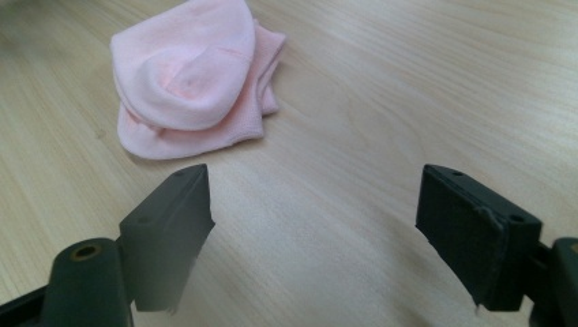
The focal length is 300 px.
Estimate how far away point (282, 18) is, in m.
0.20
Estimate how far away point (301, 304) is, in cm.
10.6
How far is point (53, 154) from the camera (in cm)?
15.2
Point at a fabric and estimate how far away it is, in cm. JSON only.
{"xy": [211, 70], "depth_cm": 13.8}
